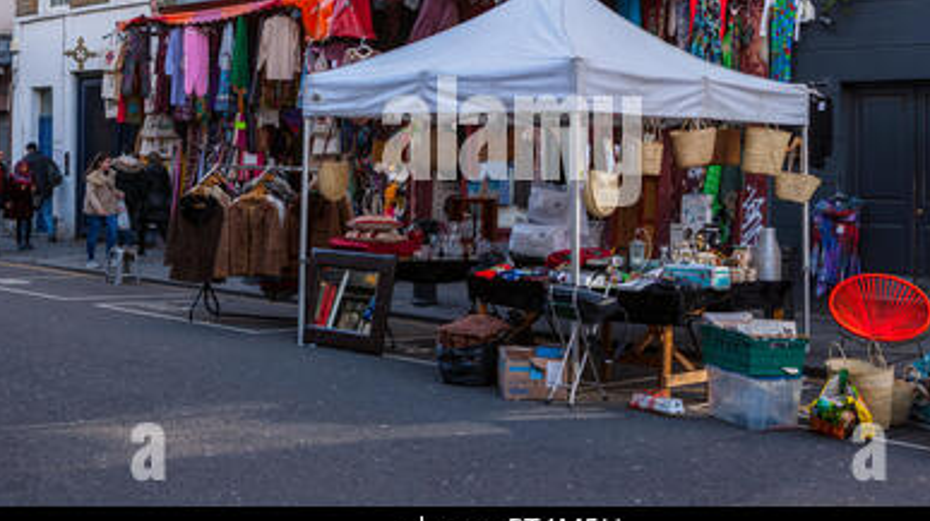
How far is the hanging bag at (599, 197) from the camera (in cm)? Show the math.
Edges: (601, 170), (601, 218)
True span: about 36.8 cm
Span in pixels = 218 - 170 = 48 px
Focal length: about 1180 px
Distance = focal length * true span / span in pixels = 1180 * 36.8 / 48 = 904.7 cm
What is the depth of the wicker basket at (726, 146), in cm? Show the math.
Edges: (726, 127), (726, 166)
True span: about 34.0 cm
Span in pixels = 166 - 127 = 39 px
Distance = focal length * true span / span in pixels = 1180 * 34.0 / 39 = 1028.7 cm
